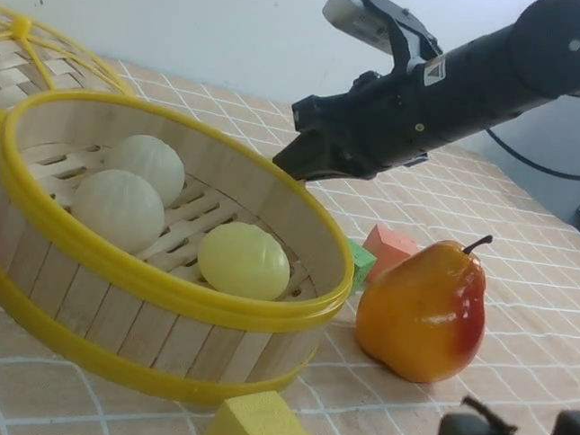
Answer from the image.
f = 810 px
**Question:** For this image, is the surface at (x=483, y=207) less than 0.5 m away from the camera? Answer yes or no.
**Answer:** No.

**Question:** Along the viewing direction, how far away is the surface at (x=209, y=421), in m?
**Answer:** ~0.410 m.

**Question:** What is the distance between the camera and the surface at (x=108, y=3), in m?
**Answer:** ~0.773 m.

**Question:** How far does the surface at (x=186, y=42) sit from the surface at (x=209, y=421), in m?
**Answer:** ~0.525 m.

**Question:** What's the camera depth reading for the surface at (x=153, y=27), in m?
**Answer:** ~0.815 m.

**Question:** What's the z-distance of the surface at (x=186, y=42) from the camera, in m?
**Answer:** ~0.845 m.

